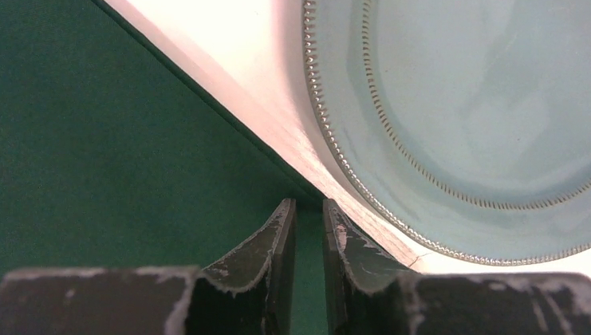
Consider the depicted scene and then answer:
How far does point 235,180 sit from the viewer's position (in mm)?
154

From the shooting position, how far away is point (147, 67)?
0.472ft

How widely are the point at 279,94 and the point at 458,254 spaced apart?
112 mm

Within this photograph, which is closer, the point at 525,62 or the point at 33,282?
the point at 33,282

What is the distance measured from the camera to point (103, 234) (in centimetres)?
15.3

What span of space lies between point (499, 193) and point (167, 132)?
16.0 cm

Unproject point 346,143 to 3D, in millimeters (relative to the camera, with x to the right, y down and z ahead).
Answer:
(22, -10, 147)

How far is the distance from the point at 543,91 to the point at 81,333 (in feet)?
0.666

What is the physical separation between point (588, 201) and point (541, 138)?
1.70 inches

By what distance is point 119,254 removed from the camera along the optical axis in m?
0.155

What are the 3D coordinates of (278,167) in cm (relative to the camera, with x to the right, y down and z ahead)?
(-0.7, 0.0, 15.7)

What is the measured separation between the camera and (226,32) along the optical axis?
0.493ft

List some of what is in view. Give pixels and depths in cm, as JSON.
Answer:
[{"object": "plate", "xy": [512, 88], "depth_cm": 16.3}, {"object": "cloth", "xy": [89, 128], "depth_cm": 14.4}]

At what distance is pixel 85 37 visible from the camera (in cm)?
13.6

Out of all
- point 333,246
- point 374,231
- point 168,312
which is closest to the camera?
point 168,312

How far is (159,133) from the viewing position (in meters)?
0.148

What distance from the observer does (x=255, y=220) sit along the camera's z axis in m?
0.158

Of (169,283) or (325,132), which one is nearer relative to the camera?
(169,283)
